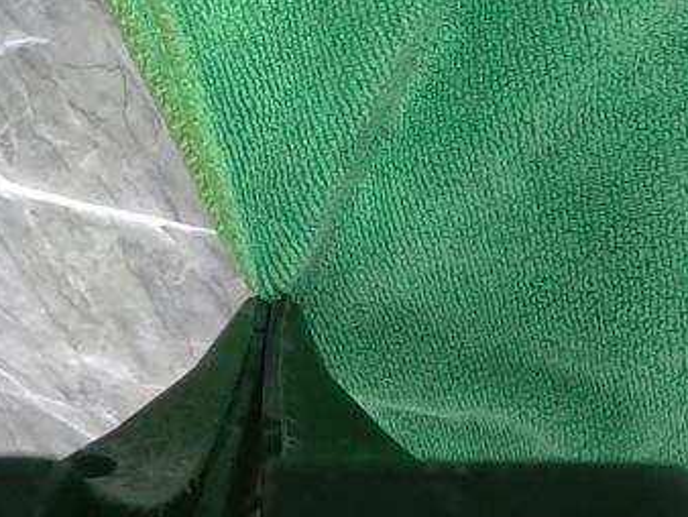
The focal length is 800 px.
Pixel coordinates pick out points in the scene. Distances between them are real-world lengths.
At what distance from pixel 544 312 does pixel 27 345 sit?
5.18 inches

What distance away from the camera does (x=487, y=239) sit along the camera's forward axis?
0.154 metres

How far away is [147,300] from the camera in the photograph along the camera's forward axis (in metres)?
0.186

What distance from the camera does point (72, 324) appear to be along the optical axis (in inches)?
7.78

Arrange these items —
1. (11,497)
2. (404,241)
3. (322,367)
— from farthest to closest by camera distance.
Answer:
(404,241), (322,367), (11,497)

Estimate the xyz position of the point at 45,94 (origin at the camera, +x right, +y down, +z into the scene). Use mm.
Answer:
(-60, -33, 156)

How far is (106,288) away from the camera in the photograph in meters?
0.187

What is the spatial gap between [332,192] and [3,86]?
7.2 cm

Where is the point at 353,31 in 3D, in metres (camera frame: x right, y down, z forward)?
(0.001, -0.038, 0.131)

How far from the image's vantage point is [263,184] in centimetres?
14.6

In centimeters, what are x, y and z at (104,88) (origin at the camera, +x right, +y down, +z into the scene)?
(-4.7, -3.3, 15.3)

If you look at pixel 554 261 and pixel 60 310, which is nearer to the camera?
pixel 554 261

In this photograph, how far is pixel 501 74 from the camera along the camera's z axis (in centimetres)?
13.4

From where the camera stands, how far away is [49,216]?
6.96 inches

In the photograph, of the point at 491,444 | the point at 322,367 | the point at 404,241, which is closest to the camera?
the point at 322,367

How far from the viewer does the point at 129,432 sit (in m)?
0.086

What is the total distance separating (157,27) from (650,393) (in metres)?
0.123

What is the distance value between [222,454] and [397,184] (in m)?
0.077

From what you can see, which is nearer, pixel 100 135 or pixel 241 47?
pixel 241 47

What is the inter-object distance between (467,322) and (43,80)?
0.098 m

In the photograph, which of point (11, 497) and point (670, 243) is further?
point (670, 243)

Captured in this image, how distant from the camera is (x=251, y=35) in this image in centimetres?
13.3
